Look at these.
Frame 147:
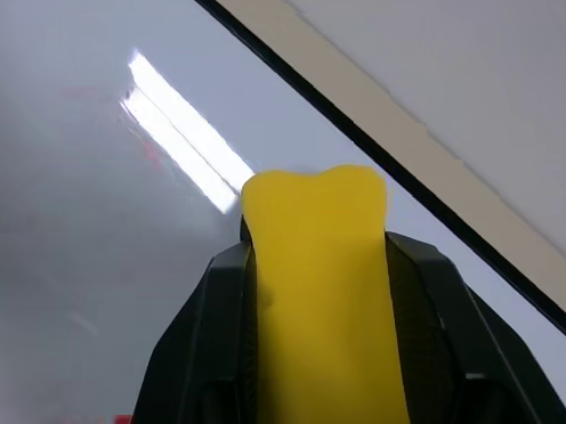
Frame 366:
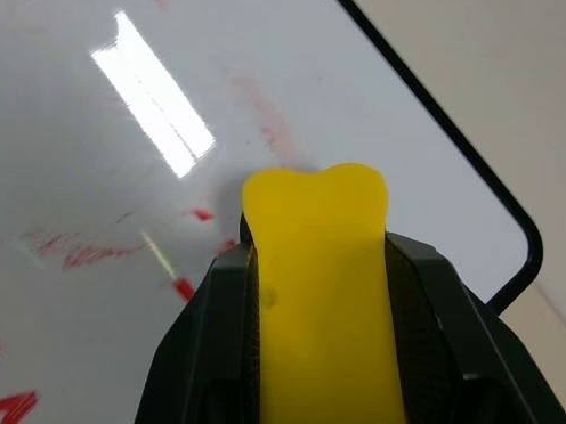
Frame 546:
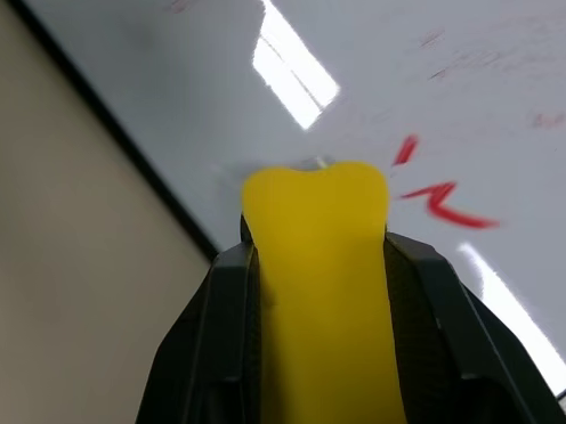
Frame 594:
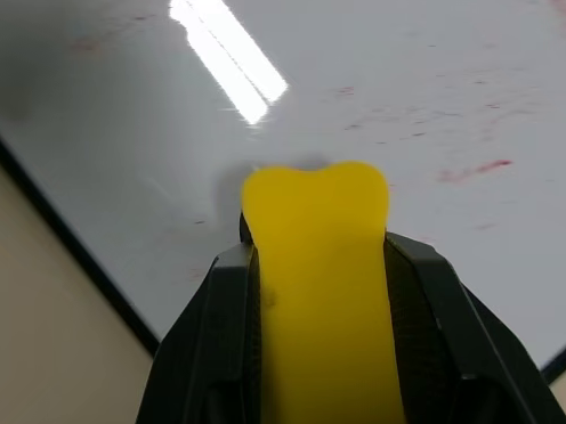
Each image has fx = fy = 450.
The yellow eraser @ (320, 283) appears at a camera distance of 89mm.
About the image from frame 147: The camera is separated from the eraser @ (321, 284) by 91mm.
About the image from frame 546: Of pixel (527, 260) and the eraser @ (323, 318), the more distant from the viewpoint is pixel (527, 260).
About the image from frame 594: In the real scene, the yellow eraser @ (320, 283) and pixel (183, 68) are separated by 66mm, point to point.
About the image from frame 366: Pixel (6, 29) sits 118mm from the camera.
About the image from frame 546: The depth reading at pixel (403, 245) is 90mm.
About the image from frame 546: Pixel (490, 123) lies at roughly 123mm from the camera.
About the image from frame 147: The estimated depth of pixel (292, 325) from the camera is 87mm.
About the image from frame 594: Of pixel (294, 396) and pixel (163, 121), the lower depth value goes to pixel (294, 396).
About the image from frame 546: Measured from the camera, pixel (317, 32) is 126mm away.
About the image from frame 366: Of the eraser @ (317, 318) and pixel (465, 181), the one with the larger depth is pixel (465, 181).
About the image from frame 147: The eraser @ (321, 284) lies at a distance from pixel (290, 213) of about 17mm.
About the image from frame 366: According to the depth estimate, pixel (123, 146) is 120mm from the camera.
